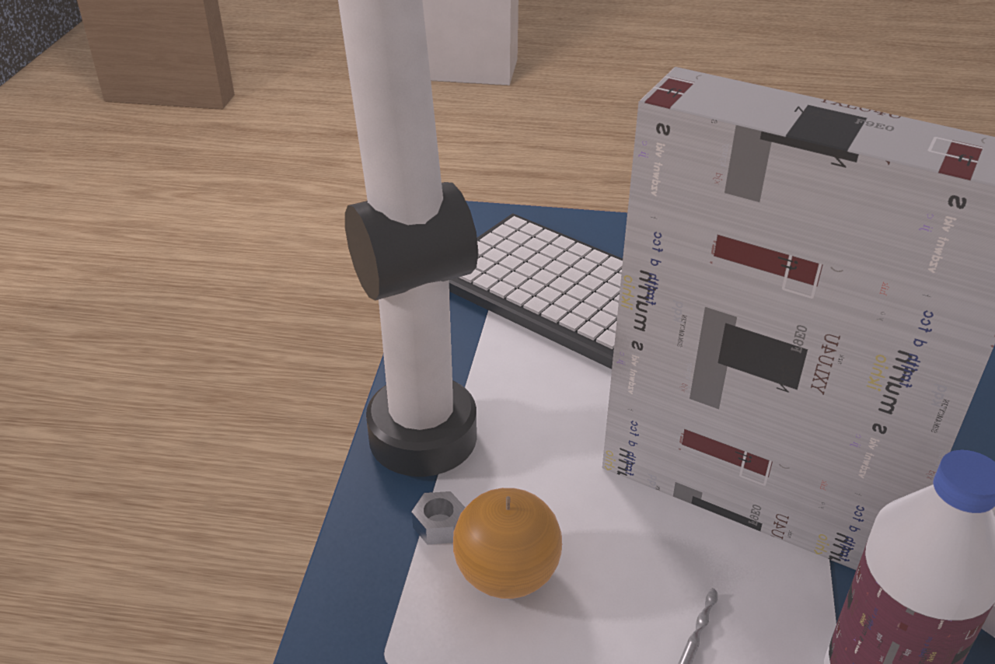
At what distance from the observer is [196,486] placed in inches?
61.16

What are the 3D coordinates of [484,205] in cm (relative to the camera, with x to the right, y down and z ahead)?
(-1.3, -13.2, 101.8)

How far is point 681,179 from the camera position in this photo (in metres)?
0.555

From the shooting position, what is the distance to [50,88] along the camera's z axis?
270.1 cm

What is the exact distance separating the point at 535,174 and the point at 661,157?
1.802 metres

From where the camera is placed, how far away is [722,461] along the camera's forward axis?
65.9 cm

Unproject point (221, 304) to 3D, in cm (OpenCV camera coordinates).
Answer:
(-54.4, -5.4, 192.8)

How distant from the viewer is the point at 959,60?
2.866m

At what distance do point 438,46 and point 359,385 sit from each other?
128.1cm

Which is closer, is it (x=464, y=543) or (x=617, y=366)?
(x=464, y=543)

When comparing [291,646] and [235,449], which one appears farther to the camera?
[235,449]

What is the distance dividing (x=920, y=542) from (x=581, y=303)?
0.412m

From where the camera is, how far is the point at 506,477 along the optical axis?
2.354ft

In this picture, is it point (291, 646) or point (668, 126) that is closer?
point (668, 126)

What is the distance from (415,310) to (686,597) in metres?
0.257

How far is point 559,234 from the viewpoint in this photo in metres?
0.947

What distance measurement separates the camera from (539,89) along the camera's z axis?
8.861 ft

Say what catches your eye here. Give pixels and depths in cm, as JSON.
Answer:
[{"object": "nut", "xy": [434, 508], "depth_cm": 68.4}, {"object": "box", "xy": [797, 306], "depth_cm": 56.2}]
